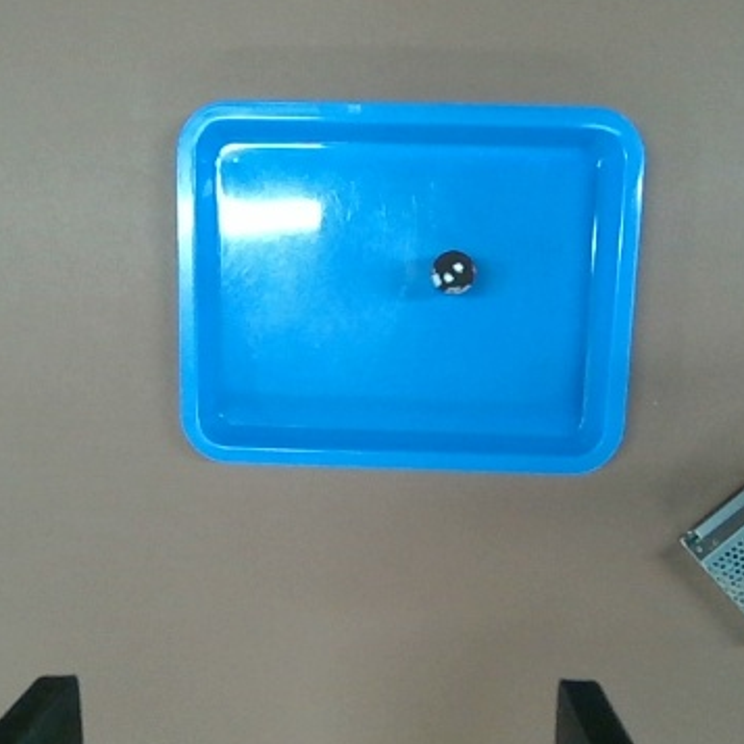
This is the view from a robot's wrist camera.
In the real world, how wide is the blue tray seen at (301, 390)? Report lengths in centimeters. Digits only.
33.4
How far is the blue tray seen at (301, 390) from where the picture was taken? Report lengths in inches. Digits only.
24.9
